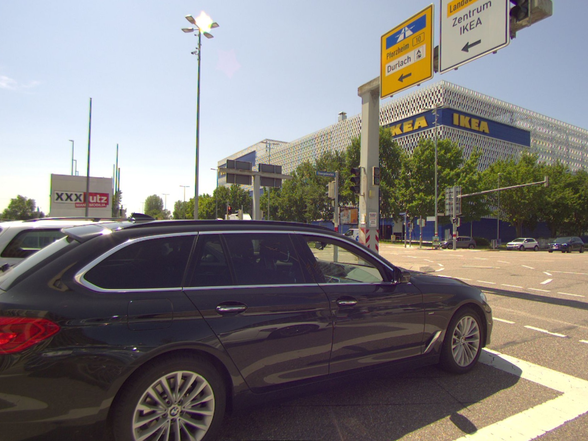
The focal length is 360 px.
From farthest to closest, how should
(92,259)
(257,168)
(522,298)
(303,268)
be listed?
(257,168)
(522,298)
(303,268)
(92,259)

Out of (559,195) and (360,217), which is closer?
(360,217)

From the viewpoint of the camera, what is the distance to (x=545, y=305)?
22.7 ft

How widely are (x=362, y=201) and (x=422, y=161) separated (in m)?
45.1

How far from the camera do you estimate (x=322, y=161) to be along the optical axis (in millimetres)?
76277

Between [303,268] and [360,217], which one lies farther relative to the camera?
[360,217]

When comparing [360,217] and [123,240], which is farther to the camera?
[360,217]

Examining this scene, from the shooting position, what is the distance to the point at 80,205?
106 ft

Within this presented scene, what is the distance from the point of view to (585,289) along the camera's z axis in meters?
8.94

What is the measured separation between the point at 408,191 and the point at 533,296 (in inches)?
1850

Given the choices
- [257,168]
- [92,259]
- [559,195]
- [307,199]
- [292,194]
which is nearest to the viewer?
[92,259]

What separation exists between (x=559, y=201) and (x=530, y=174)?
9855mm

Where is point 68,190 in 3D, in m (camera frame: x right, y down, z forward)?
(-20.39, -2.61, 32.05)

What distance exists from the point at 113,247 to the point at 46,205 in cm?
3579

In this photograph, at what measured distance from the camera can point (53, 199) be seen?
31.5 metres

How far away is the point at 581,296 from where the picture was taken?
7970 mm

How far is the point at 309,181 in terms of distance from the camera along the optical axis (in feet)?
256

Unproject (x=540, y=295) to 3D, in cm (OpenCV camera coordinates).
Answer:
(530, 155, 799)

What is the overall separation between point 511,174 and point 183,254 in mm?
60201

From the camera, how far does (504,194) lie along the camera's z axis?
53.9 meters

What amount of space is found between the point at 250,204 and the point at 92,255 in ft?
86.8

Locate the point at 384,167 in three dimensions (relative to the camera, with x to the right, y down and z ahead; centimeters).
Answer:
(1493, -841, 6022)

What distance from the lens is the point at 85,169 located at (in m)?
27.7
